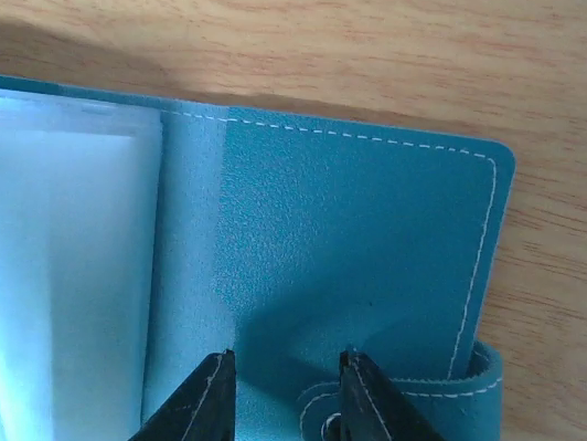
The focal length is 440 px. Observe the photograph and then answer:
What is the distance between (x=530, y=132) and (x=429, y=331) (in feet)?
0.148

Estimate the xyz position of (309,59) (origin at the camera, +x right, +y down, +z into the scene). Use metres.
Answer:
(0.003, -0.034, 0.093)

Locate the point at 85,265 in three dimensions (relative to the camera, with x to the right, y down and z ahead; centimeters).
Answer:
(-4.2, 0.9, 8.6)

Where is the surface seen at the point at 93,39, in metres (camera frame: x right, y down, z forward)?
(-0.048, -0.044, 0.103)

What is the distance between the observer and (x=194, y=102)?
0.100 metres

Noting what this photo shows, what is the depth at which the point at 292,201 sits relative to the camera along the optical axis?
0.094 m

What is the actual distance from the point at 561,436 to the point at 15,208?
4.70 inches

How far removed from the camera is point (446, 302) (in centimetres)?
9.1

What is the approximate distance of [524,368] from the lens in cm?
9.3

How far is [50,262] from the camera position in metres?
0.081

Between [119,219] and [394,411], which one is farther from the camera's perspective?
[119,219]

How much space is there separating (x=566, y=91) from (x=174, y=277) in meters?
0.091

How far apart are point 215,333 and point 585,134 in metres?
0.088

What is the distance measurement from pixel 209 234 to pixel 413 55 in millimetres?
58

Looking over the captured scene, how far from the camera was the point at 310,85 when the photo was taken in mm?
94

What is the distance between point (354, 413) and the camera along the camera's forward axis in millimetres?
82

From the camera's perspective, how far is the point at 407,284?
0.092 metres

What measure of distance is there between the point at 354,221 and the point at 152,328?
0.184 feet

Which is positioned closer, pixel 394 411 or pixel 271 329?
pixel 394 411

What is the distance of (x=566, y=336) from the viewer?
0.090 metres
